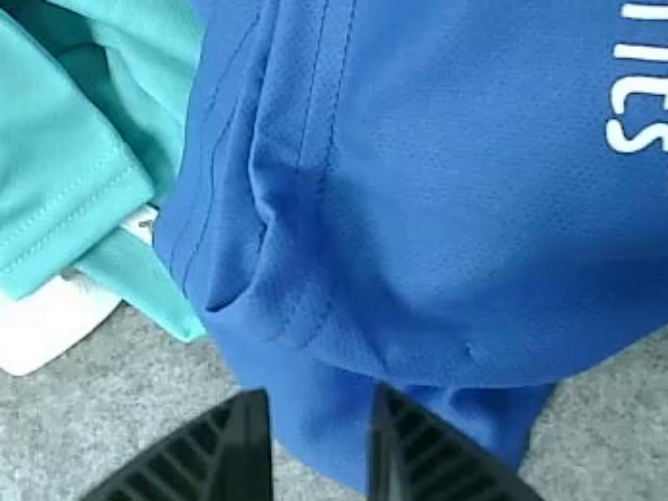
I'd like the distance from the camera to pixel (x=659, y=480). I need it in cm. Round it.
22 centimeters
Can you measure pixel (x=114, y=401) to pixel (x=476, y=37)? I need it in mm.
167 millimeters
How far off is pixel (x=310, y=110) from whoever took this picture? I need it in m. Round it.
0.20 meters
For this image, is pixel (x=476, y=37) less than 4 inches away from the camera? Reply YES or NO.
NO
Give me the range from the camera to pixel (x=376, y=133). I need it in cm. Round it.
19 centimeters
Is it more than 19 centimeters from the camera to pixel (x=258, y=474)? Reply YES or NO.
NO
